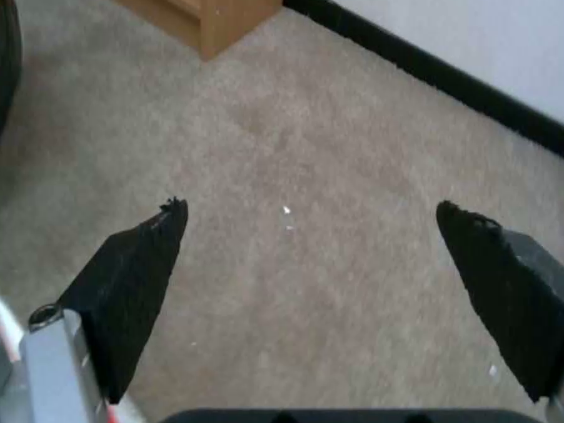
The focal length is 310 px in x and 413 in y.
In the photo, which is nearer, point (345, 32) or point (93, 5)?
point (93, 5)

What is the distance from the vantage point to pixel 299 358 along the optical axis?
30.6 centimetres

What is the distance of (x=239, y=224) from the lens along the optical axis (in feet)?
1.253

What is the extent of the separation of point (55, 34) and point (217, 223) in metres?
0.412

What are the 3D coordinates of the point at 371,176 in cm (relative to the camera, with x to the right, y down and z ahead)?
(14.3, -4.2, 48.3)

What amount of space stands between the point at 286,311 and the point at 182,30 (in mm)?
455

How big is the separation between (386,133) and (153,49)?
0.442m

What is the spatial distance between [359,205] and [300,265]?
0.430 feet

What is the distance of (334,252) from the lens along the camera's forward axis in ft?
1.269

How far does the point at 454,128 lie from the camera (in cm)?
61.8

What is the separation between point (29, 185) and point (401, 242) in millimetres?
464

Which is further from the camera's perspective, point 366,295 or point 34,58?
point 34,58

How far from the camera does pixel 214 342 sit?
29.8cm

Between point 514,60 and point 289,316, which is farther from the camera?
point 514,60

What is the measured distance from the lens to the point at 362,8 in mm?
701

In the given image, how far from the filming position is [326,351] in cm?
31.5

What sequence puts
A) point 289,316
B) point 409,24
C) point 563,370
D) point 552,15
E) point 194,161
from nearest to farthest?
1. point 563,370
2. point 289,316
3. point 194,161
4. point 552,15
5. point 409,24

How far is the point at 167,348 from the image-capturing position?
287 millimetres

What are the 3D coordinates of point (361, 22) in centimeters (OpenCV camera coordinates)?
(18.7, -33.5, 71.2)

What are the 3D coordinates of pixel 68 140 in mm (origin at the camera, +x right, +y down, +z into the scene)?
(-279, -69, 401)

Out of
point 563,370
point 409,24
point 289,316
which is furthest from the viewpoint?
point 409,24

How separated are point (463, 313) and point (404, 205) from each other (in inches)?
5.55

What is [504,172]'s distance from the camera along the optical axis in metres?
0.567
